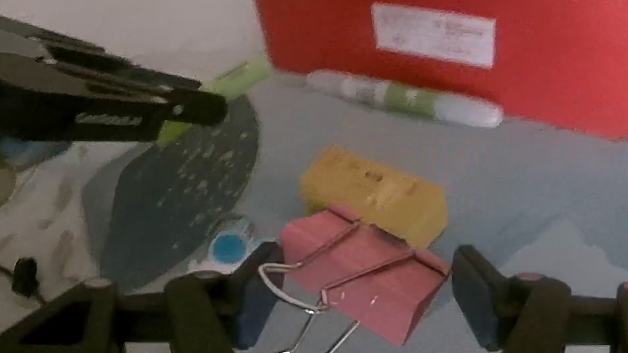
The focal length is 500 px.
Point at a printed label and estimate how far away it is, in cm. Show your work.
Location: (455, 38)
Endpoints: (373, 26), (494, 44)
Size in pixels = sqrt((494 - 373)^2 + (44 - 26)^2) = 122 px
Physical size: about 7.7 cm
Distance = focal length * physical size / size in pixels = 500 * 7.7 / 122 = 31.6 cm
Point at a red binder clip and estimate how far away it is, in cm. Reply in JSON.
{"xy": [364, 271], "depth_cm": 14.4}
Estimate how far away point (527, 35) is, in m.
0.27
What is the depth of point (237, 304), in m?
0.10
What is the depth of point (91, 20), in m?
0.51
